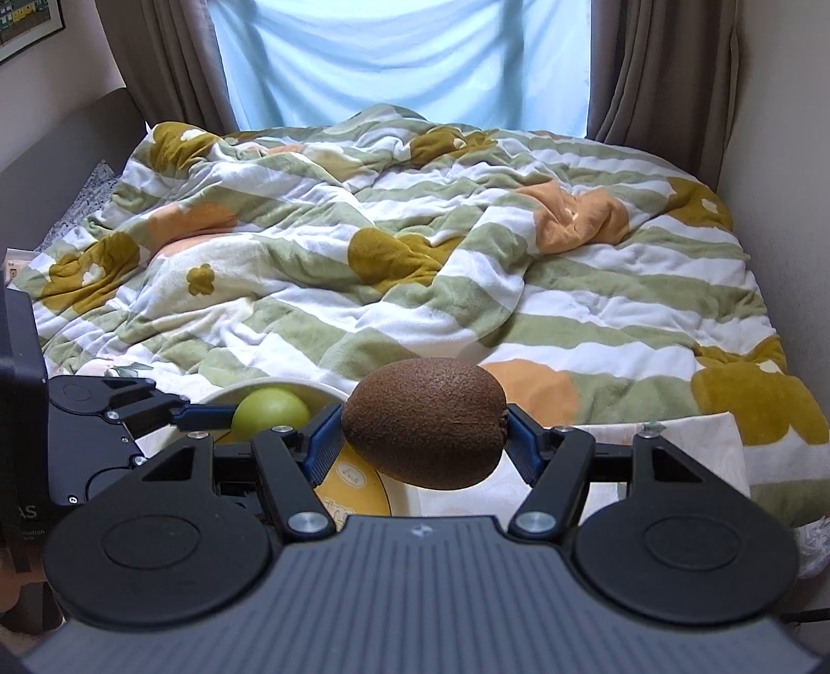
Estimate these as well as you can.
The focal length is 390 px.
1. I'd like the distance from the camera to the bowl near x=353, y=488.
22.1 centimeters
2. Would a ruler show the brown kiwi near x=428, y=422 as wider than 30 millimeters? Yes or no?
yes
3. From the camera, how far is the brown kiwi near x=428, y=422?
11.1 centimeters
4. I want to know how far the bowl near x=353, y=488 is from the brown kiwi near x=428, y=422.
14.0 centimeters
